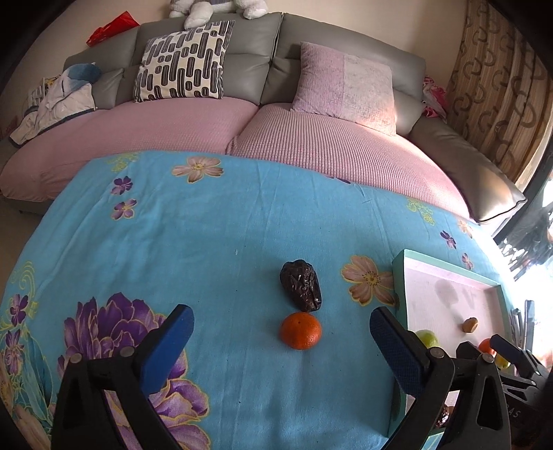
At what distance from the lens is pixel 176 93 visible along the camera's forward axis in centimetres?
57.1

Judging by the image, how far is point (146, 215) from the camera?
0.24m

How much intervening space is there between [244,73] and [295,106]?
31.8 centimetres

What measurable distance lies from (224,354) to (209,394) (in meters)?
0.04

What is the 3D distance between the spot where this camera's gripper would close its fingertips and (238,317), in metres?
0.08

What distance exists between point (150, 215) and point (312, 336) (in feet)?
0.81

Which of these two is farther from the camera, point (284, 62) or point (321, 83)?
point (284, 62)

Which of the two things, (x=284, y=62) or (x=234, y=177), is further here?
(x=284, y=62)

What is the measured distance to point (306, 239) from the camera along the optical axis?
27.0cm

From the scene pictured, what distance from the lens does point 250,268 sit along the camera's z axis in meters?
0.23

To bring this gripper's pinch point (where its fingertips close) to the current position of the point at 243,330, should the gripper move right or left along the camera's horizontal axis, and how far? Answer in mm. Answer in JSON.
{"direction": "left", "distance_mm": 34}

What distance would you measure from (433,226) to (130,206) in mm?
534

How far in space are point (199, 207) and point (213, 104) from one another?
53.4 cm

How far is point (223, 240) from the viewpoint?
24.6 cm

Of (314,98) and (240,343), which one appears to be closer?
(240,343)

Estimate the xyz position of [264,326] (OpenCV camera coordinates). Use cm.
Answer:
(-1.5, 7.8, 19.1)

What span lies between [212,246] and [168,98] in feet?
2.38

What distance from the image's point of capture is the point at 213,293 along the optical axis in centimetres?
20.3

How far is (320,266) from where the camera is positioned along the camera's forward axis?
0.816ft

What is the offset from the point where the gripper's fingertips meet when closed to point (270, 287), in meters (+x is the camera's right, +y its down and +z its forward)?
(-0.010, 0.011, 0.089)

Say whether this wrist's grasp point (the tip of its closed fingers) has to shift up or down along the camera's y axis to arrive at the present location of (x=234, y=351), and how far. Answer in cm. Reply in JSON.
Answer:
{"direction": "down", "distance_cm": 6.1}

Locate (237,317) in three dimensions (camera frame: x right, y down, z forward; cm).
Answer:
(-4.0, 7.0, 19.2)

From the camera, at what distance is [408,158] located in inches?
20.58

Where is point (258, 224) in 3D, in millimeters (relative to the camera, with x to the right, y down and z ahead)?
(-28, -25, 270)

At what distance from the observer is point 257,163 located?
1.167 feet

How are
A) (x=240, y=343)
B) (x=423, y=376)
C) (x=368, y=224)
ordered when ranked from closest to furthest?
(x=423, y=376) → (x=240, y=343) → (x=368, y=224)

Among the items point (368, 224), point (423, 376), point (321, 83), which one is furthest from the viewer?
point (321, 83)
